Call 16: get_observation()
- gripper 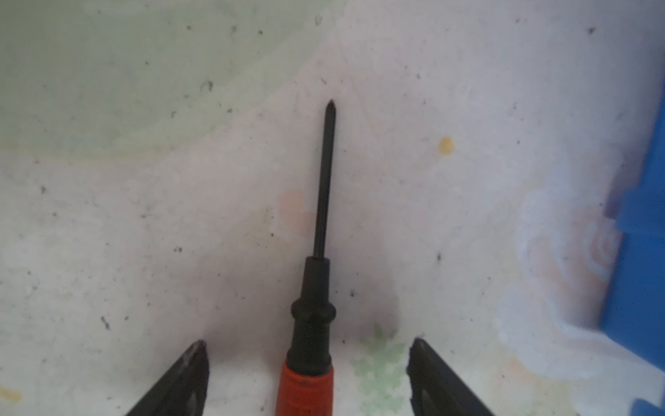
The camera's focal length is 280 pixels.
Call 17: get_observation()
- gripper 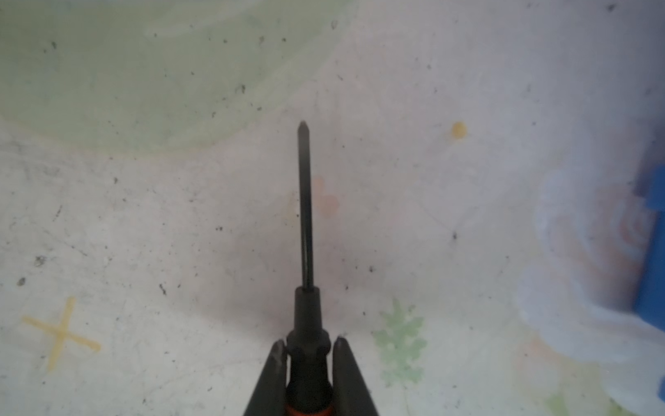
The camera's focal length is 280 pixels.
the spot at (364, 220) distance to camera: 11 centimetres.
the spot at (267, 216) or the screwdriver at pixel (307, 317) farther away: The spot at (267, 216).
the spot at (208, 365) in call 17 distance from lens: 11 centimetres.
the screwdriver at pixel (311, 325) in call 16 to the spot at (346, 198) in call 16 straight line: 4 centimetres.
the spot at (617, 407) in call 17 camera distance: 13 centimetres.
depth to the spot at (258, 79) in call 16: 9 centimetres.
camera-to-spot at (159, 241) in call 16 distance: 9 centimetres.
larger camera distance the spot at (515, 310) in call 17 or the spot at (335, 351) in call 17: The spot at (515, 310) in call 17.
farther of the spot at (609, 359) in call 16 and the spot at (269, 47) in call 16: The spot at (609, 359) in call 16.
